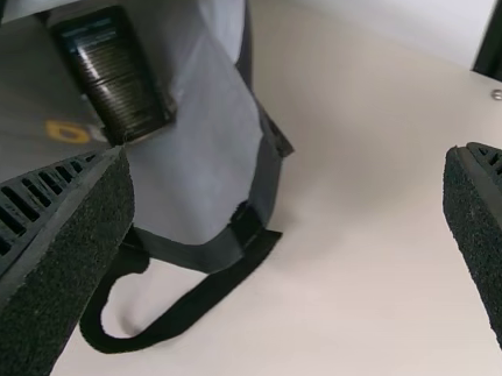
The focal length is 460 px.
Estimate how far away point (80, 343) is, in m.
0.35
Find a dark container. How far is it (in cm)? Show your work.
Location: (113, 78)
Endpoints: (85, 15), (142, 139)
Span in pixels = √((142 − 85)² + (139 − 15)²) = 136 px
Real span ≈ 11.5 cm
Depth = focal length × real span ÷ span in pixels = 460 × 11.5 ÷ 136 = 38.9 cm
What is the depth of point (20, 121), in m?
0.43
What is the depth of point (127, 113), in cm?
40.6
